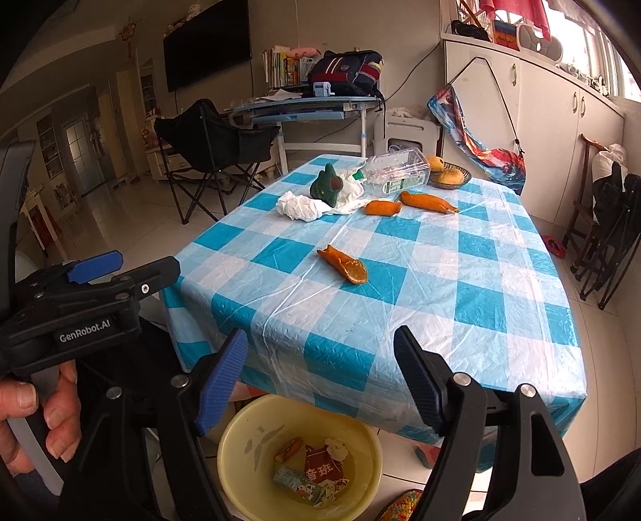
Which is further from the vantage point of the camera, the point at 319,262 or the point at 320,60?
the point at 320,60

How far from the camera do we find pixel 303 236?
1.004 feet

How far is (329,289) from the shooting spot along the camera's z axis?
0.757 ft

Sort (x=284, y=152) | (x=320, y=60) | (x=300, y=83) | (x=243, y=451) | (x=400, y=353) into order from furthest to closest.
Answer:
(x=284, y=152), (x=300, y=83), (x=320, y=60), (x=243, y=451), (x=400, y=353)

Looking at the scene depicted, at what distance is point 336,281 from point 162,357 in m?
0.304

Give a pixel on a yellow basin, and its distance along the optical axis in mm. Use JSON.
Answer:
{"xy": [240, 473], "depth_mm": 262}

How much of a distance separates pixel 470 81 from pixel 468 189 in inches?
37.46

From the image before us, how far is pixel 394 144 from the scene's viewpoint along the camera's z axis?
1.202m

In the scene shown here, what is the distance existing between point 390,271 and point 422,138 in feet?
3.920

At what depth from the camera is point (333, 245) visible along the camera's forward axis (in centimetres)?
28.7

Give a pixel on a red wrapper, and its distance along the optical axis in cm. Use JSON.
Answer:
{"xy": [323, 469], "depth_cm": 38.1}

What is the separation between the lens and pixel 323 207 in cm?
32.5

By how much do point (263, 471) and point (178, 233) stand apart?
1.283m

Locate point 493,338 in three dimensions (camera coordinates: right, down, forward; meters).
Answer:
(0.147, 0.059, 0.166)

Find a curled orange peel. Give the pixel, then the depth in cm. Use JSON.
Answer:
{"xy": [345, 267], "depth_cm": 23.5}

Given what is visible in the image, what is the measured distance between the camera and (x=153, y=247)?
46.62 inches

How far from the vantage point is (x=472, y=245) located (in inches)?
10.70

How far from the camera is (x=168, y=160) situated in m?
1.854

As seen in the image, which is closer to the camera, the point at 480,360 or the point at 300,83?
the point at 480,360

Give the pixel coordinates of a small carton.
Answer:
(299,485)

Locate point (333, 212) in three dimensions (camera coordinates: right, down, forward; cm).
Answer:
(1.9, -8.0, 34.3)
